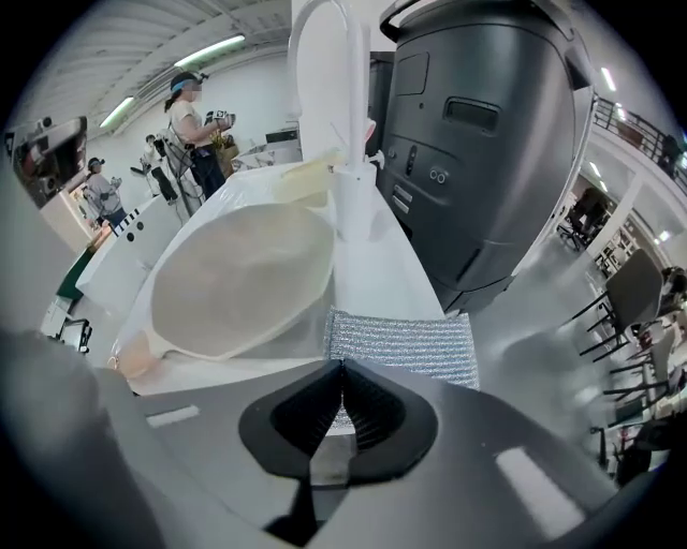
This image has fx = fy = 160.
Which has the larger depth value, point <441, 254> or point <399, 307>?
Point <441, 254> is the farther one.
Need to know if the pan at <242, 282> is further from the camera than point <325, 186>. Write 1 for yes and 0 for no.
0
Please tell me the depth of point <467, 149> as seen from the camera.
Point <467, 149> sits about 23.1 cm away.
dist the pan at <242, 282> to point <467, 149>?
Best guess: 52.2 cm.
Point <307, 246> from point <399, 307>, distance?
18.9 cm or so.
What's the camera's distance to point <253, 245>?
Approximately 30.8 cm.
